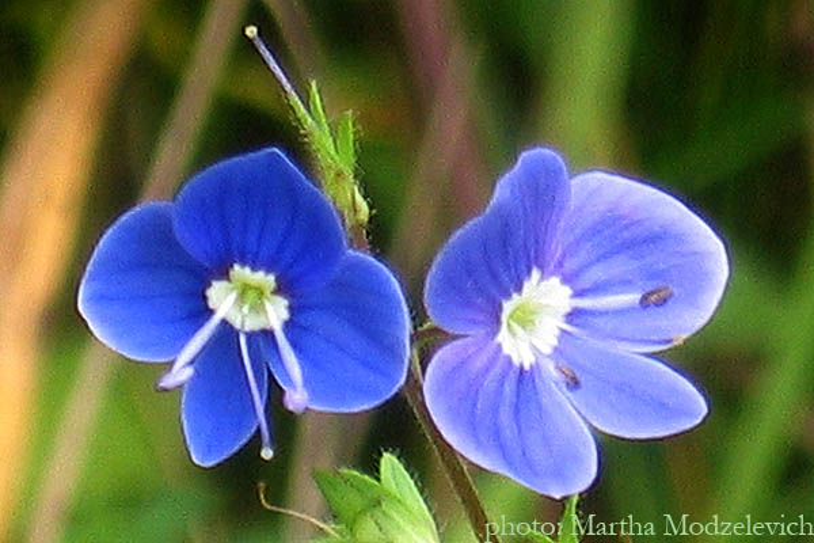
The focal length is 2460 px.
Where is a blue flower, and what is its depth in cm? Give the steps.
Pixel: (566, 322)
Edge pixels: (493, 469), (636, 183)
Size in pixels = sqrt((636 - 493)^2 + (469 - 183)^2) = 320 px
Actual size: about 1.0 cm
Depth = focal length * actual size / size in pixels = 2460 * 1.0 / 320 = 7.7 cm
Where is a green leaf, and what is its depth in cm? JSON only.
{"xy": [403, 486], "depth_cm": 8.2}
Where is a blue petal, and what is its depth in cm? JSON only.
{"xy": [499, 246], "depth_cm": 7.6}
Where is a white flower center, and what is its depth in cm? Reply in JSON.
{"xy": [533, 318], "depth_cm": 8.0}
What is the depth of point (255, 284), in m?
0.078
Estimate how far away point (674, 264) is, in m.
0.080
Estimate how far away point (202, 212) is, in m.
0.074
